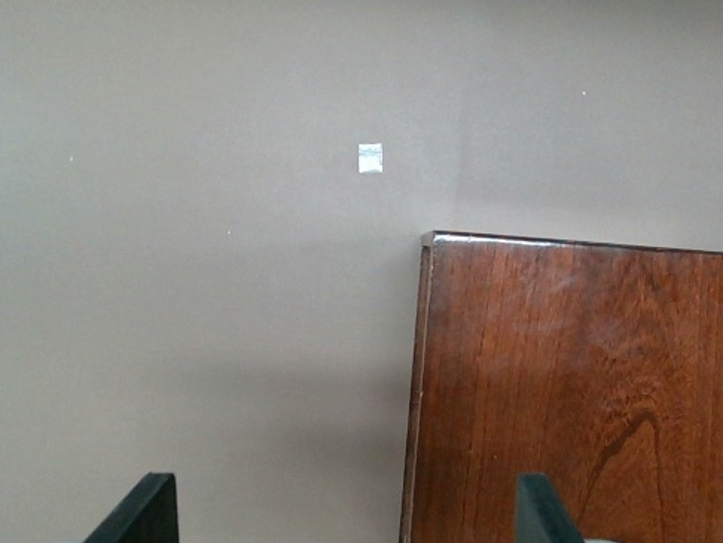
[INFO] est. distance the point at 518,539 to the point at 506,473 (mm): 262
[INFO] extra camera distance the point at 100,60 compared to the point at 479,444 (mm): 212
[INFO] distance from the point at 378,87 to the point at 100,60 (mm): 291
[INFO] deeper object, the point at 518,539 vs the point at 622,482: point at 622,482
[INFO] the point at 479,444–the point at 70,170 distance (mm): 499
[INFO] the point at 506,473 depth from viewpoint (mm): 395
[INFO] the point at 70,170 camera distance (mm): 615
